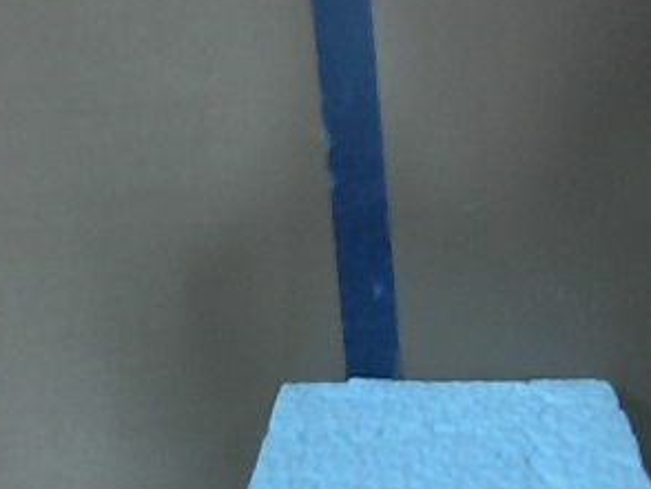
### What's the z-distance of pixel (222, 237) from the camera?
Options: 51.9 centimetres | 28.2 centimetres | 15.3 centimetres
15.3 centimetres

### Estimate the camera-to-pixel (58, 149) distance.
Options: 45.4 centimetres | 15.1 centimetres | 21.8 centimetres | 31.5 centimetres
15.1 centimetres

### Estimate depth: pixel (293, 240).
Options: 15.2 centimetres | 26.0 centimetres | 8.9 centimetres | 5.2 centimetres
15.2 centimetres

